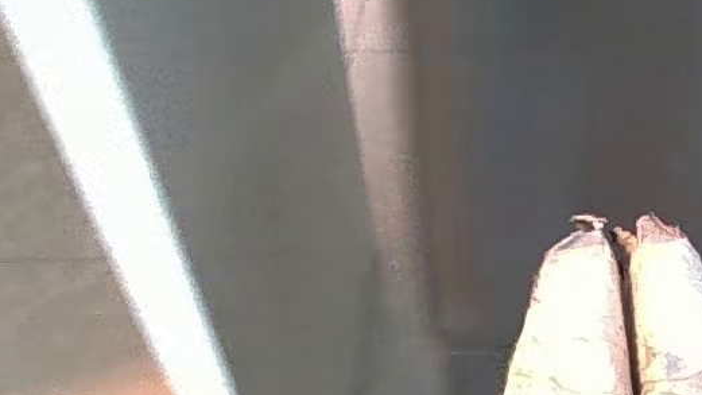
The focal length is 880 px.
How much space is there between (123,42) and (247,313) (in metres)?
0.245

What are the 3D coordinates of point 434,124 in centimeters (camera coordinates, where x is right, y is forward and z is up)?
(3.5, 36.2, 2.9)

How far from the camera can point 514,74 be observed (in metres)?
0.338

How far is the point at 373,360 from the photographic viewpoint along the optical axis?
3.727 feet

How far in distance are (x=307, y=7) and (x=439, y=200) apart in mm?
567

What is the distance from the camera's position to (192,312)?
57.5 centimetres

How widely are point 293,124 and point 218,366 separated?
294 mm

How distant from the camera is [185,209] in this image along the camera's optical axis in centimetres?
56.2

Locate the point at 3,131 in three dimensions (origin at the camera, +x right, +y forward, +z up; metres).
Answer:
(-0.575, 1.673, 0.104)

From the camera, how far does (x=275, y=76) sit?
78.2 cm

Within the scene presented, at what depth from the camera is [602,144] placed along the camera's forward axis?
352 millimetres

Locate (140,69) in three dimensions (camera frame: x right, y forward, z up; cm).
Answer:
(-10.6, 50.8, 6.5)

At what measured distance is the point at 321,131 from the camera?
95.3 cm

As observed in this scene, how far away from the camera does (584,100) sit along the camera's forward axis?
34.0 cm

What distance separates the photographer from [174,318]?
22.82 inches

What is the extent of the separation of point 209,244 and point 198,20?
141mm
